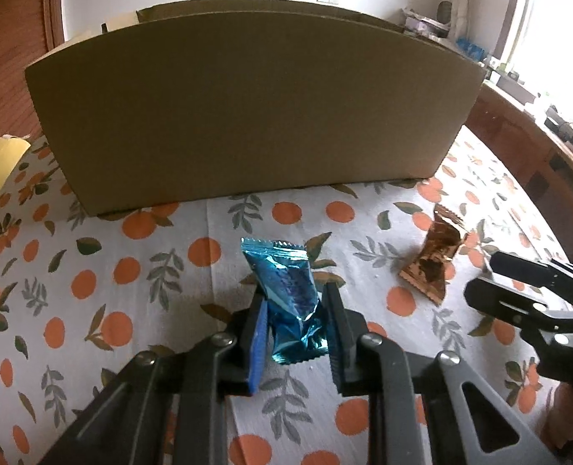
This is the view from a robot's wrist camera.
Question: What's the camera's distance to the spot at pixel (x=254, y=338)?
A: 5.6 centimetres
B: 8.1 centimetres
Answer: B

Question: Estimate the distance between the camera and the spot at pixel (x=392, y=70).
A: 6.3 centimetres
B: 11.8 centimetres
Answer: B

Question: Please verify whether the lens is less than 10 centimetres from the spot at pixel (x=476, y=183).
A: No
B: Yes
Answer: A

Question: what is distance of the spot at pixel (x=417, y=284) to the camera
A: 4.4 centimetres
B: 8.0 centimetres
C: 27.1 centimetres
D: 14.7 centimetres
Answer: D

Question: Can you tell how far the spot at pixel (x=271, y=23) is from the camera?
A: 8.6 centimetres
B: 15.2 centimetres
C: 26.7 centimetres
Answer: A

